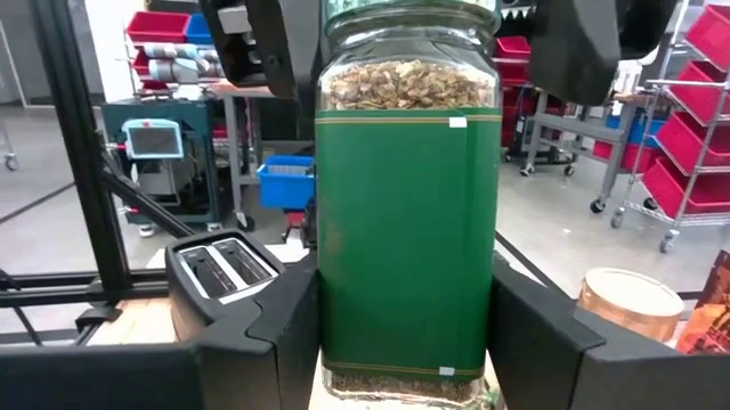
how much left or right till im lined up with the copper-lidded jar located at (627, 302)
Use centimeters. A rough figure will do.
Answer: Roughly 17 centimeters to the right.
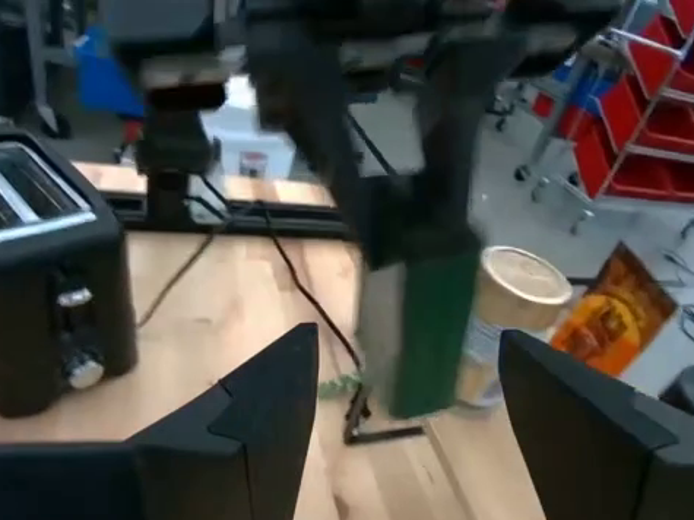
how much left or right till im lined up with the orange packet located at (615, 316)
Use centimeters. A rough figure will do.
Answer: Roughly 17 centimeters to the right.
